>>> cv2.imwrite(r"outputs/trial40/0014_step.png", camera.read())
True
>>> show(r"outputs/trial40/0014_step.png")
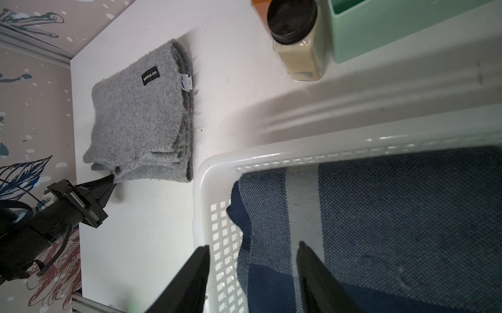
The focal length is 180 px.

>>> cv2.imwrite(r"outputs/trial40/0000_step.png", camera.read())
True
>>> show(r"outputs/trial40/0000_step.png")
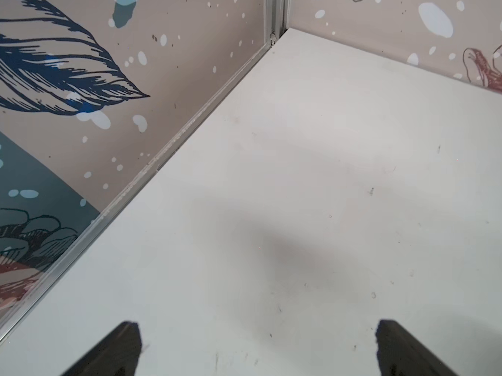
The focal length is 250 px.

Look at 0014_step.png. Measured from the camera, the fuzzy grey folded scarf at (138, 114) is 347 mm away.
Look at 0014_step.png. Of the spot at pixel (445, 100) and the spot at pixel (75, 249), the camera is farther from the spot at pixel (75, 249).
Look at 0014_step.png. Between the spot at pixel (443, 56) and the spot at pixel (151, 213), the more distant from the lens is the spot at pixel (151, 213).
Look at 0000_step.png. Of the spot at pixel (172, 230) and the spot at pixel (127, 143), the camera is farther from the spot at pixel (127, 143).
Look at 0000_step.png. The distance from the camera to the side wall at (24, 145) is 243 mm.
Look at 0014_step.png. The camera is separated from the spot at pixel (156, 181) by 379 mm.
